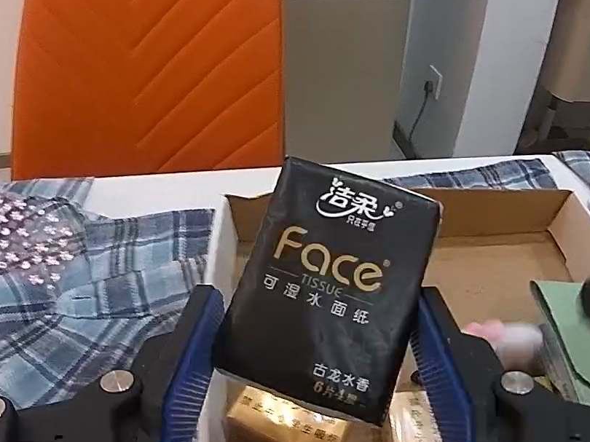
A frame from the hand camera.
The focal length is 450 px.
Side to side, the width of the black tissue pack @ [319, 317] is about 5cm.
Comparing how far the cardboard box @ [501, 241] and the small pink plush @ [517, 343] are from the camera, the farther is the cardboard box.
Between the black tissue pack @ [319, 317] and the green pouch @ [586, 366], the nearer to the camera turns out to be the black tissue pack.
